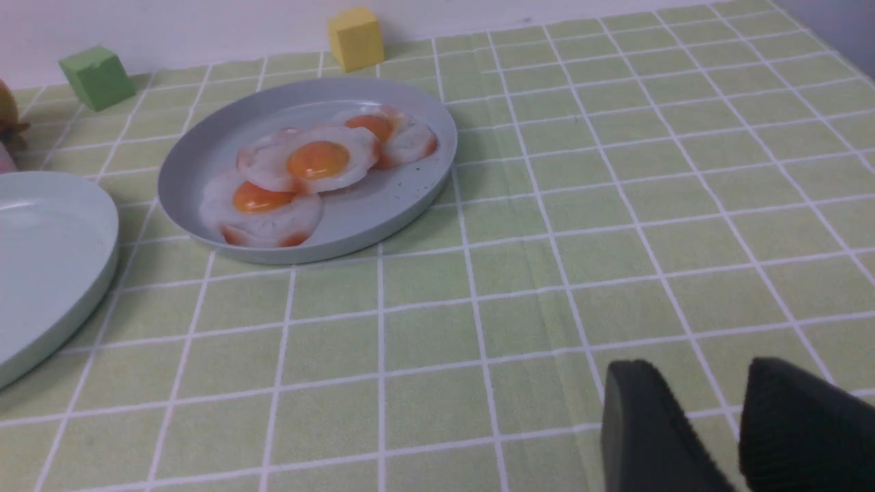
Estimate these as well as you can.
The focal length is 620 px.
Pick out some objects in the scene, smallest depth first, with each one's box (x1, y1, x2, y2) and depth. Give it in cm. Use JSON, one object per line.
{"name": "fried egg", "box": [199, 168, 323, 248], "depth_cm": 37.6}
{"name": "gray plate", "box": [158, 77, 457, 264], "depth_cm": 38.0}
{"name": "fried egg", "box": [237, 126, 380, 193], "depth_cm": 38.5}
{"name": "white plate", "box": [0, 172, 119, 388], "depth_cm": 38.5}
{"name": "fried egg", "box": [332, 105, 438, 169], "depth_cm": 41.7}
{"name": "green block", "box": [59, 46, 136, 111], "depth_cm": 49.2}
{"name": "yellow block", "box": [328, 7, 385, 72], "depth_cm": 50.4}

